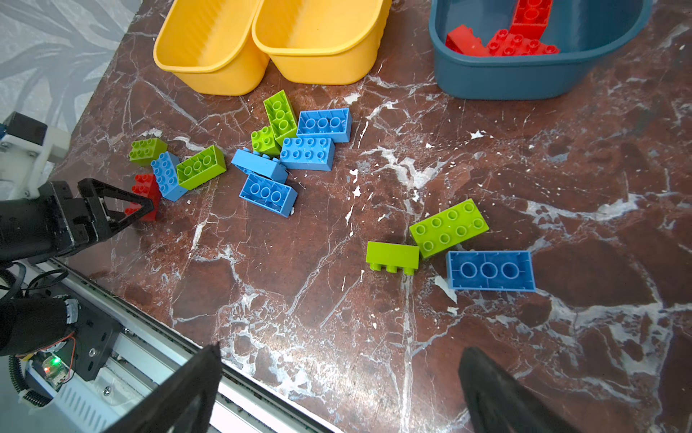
For the blue lego at pixel column 306, row 154 to end up at the blue brick at pixel column 477, row 269, does it shift right or left? Right
In the wrist camera image, does the green brick at pixel column 460, row 223 need to be moved right or left to be at the blue lego at pixel column 306, row 154? Left
To land on the blue lego at pixel column 306, row 154, should the green brick at pixel column 460, row 223 move up or down on screen? Up
Which way does the blue brick at pixel column 477, row 269 have to go in the picture to reach the blue lego at pixel column 306, row 154? Up or down? Up
